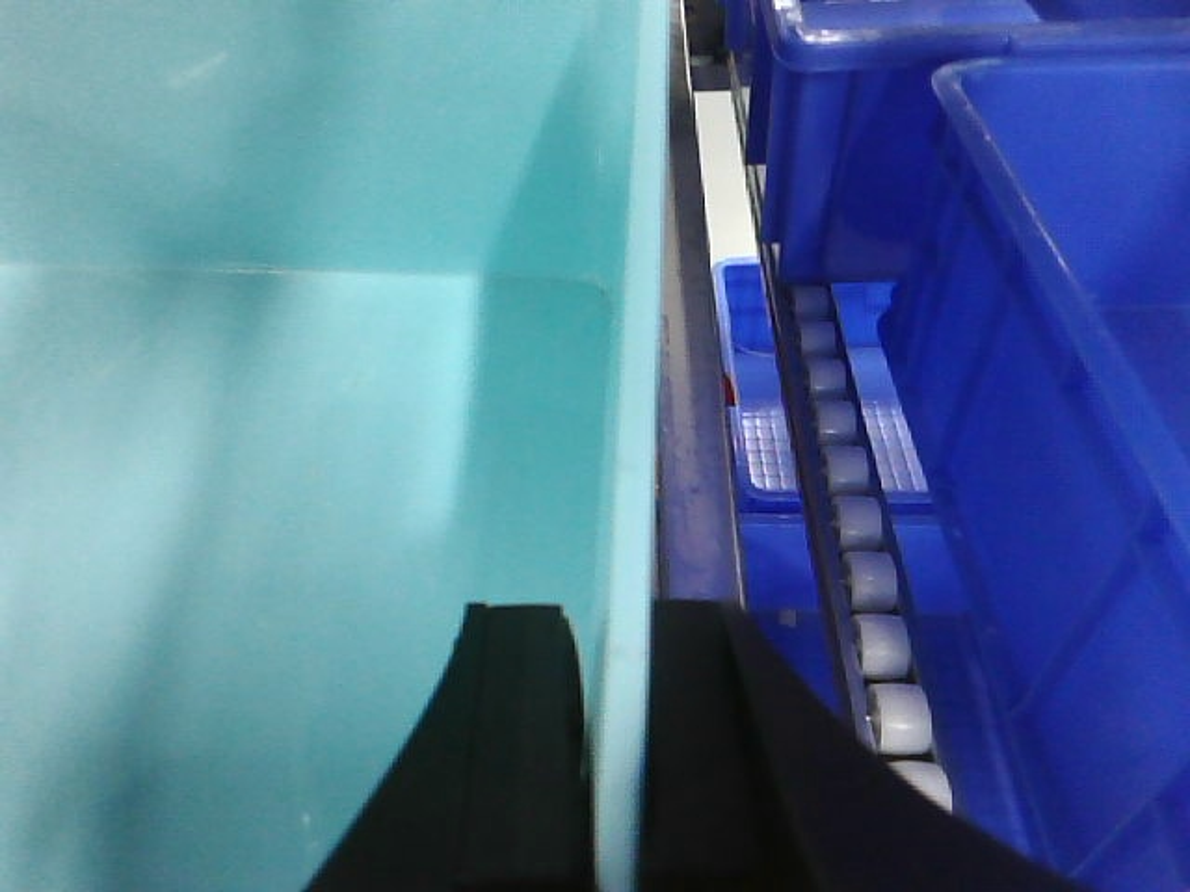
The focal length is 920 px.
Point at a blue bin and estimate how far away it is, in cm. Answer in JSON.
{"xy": [1034, 333], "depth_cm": 35.5}
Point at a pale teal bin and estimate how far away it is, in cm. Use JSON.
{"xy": [331, 249], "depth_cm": 21.8}
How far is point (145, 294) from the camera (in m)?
0.223
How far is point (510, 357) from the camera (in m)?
0.217
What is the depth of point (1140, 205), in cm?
51.2
